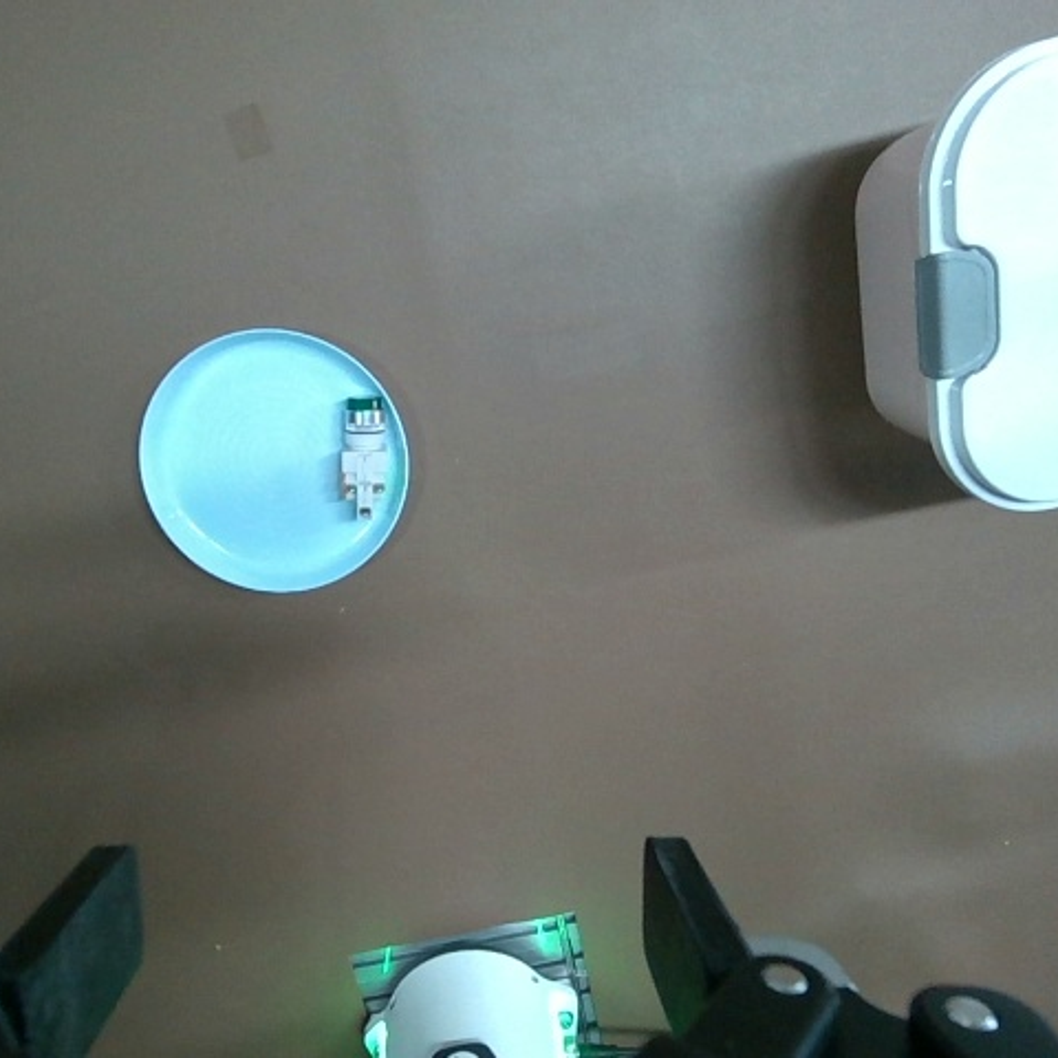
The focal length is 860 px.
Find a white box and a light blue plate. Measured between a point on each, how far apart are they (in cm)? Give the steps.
White box: at (1039, 265), depth ≈ 42.9 cm
Light blue plate: at (247, 472), depth ≈ 60.4 cm
Gap across the image ≈ 45.1 cm
Depth gap = 60.4 - 42.9 = 17.5 cm
Straight-line distance = sqrt(gap across the image^2 + depth gap^2) = sqrt(45.1^2 + 17.5^2) = 48.4 cm
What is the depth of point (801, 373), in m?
0.596
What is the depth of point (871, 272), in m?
0.532
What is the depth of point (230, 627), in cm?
63.9
